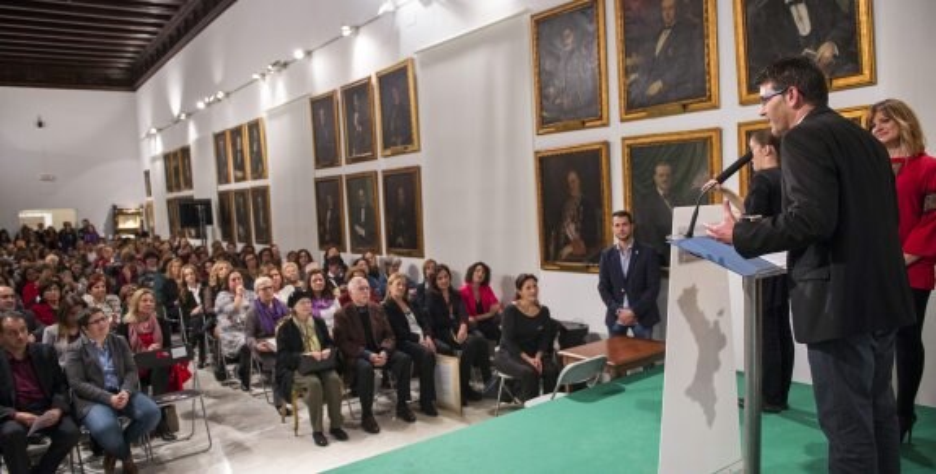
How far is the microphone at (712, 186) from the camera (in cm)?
256.6
